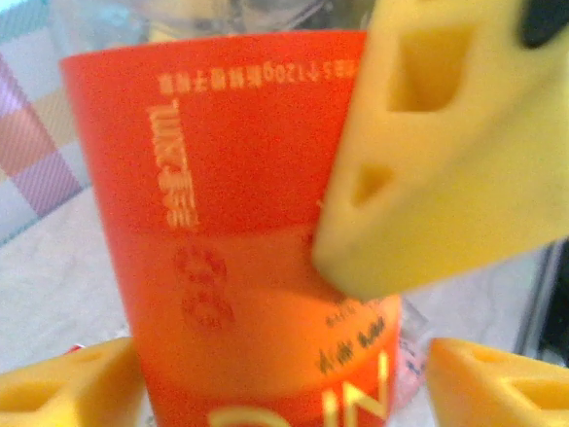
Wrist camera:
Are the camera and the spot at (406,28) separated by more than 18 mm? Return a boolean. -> true
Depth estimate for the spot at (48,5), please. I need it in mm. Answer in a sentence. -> The camera is separated from the spot at (48,5) by 558 mm.
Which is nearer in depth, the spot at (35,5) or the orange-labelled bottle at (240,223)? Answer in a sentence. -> For the spot at (35,5) versus the orange-labelled bottle at (240,223), closer to the camera is the orange-labelled bottle at (240,223).
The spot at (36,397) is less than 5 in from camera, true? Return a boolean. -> true
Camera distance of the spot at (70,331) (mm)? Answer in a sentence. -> The spot at (70,331) sits 492 mm from the camera.
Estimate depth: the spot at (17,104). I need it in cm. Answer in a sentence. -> The spot at (17,104) sits 57.3 cm from the camera.
